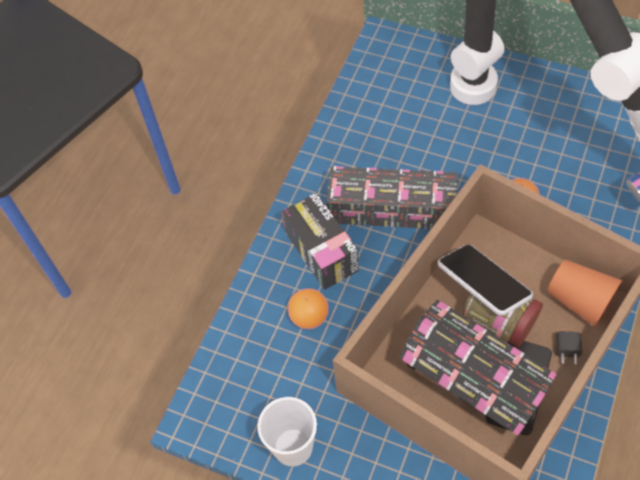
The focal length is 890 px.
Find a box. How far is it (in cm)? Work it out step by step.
Location: (389, 196)
Endpoints: (327, 195), (451, 200)
Size in the image = sqrt((451 - 327)**2 + (200 - 195)**2) = 124 px
Physical size ~ 20.0 cm
Depth = focal length * physical size / size in the image = 890 * 20.0 / 124 = 143.5 cm
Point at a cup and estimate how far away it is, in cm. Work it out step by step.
Location: (288, 430)
Endpoints: (267, 406), (311, 451)
Size in the image = sqrt((311 - 267)**2 + (451 - 406)**2) = 63 px
Physical size ~ 8.7 cm
Depth = focal length * physical size / size in the image = 890 * 8.7 / 63 = 122.9 cm
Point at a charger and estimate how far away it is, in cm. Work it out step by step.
Location: (568, 345)
Endpoints: (555, 348), (581, 348)
Size in the image = 581 - 555 = 26 px
Physical size ~ 3.8 cm
Depth = focal length * physical size / size in the image = 890 * 3.8 / 26 = 130.1 cm
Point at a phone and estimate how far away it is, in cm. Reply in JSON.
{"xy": [485, 279], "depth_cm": 130.5}
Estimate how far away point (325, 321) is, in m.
1.396
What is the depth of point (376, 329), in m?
1.301
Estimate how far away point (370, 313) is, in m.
1.265
